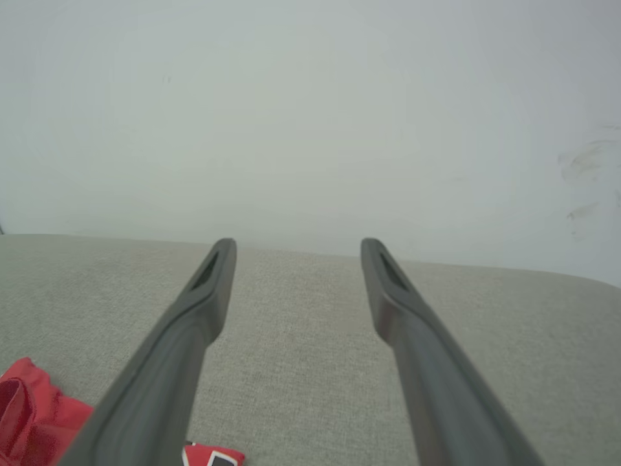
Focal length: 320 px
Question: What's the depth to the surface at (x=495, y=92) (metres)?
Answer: Its depth is about 0.503 m.

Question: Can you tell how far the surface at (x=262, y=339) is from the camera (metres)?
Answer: I'd estimate 0.301 m.

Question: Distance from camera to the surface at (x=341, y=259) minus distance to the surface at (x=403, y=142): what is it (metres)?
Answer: Close to -0.089 m.

